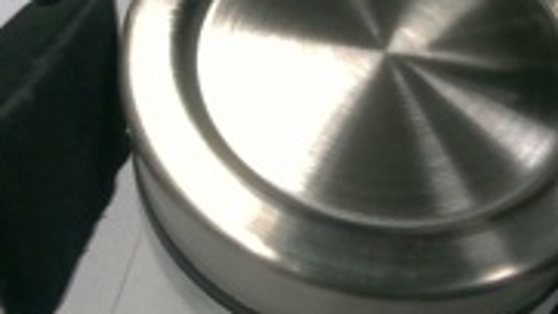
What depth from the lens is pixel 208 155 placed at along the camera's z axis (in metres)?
0.081

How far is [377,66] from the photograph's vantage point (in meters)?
0.087

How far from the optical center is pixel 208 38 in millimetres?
88

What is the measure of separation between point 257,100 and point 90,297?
0.485 feet

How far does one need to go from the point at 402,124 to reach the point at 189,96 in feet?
0.088

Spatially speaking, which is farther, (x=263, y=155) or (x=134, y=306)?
(x=134, y=306)

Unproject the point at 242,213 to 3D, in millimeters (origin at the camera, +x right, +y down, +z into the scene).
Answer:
(-4, 6, 77)

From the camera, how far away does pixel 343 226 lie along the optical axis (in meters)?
0.077

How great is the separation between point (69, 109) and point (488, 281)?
2.16 inches

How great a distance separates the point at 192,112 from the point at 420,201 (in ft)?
0.097

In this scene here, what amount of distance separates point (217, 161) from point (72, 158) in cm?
2.0

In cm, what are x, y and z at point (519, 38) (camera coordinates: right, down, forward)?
(3.3, -1.6, 8.8)

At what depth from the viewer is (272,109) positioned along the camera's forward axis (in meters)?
0.084

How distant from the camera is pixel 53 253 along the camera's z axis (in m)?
0.085

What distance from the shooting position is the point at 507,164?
8.0cm

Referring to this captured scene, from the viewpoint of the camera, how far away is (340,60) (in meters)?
0.087

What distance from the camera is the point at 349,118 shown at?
83mm

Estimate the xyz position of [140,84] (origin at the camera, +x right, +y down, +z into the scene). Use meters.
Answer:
(-0.017, -0.009, 0.085)

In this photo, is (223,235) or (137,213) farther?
(137,213)
